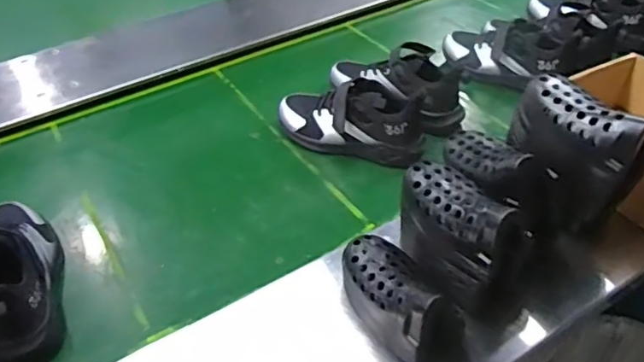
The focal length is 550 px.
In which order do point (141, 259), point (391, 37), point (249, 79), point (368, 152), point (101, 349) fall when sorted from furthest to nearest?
point (391, 37)
point (249, 79)
point (368, 152)
point (141, 259)
point (101, 349)

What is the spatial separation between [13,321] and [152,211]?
0.27 metres

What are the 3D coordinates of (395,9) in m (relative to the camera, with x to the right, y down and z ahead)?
(0.178, -0.424, 1.368)

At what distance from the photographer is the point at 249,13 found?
4.546 ft

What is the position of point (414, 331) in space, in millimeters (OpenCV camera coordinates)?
(91, 150, 554)

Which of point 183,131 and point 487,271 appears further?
point 183,131

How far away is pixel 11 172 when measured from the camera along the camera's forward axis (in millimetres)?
886

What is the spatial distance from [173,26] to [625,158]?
1.05 metres

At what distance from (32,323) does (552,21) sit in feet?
3.28

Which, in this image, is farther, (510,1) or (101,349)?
(510,1)

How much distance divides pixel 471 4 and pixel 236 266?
38.51 inches

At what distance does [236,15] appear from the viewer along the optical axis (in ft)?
4.50

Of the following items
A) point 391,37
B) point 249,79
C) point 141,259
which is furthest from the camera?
point 391,37

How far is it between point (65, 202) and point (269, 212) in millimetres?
311

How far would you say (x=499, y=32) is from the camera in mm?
1045

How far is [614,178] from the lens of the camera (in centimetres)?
64.5

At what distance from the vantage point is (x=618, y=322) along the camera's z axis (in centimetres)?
105.0

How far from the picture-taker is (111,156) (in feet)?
2.96

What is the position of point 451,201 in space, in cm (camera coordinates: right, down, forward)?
(13.3, 2.2, 58.0)

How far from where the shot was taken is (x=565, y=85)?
0.68 metres

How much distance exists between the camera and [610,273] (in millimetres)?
724

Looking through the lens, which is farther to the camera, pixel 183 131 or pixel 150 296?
pixel 183 131

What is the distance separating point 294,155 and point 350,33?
47.3 cm
